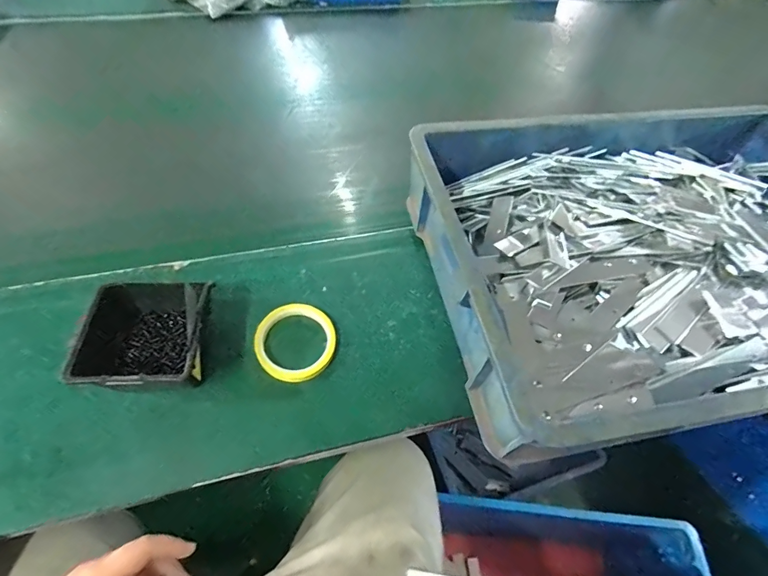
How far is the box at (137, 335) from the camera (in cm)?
44.6
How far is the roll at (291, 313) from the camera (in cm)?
47.8
